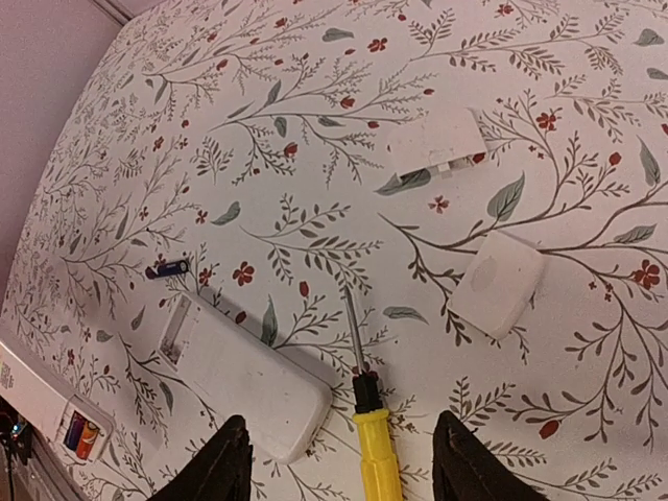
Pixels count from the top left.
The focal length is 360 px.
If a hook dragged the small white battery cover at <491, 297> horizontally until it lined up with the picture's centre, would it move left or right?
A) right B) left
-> B) left
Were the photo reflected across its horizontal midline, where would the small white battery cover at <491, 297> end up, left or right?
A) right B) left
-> A) right
